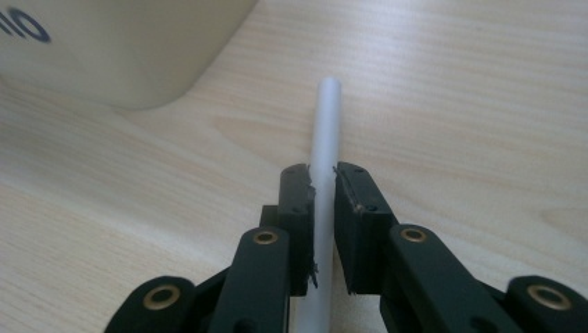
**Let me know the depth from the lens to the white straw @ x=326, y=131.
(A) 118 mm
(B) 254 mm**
(A) 118 mm

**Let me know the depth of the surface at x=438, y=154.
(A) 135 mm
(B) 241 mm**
(A) 135 mm

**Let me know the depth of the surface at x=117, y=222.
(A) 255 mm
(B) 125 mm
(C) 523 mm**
(B) 125 mm

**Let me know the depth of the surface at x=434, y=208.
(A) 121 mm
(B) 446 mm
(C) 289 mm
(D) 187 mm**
(A) 121 mm

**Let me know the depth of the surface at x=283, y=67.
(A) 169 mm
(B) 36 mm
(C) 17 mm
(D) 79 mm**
(A) 169 mm

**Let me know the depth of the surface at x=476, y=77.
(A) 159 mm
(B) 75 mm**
(A) 159 mm

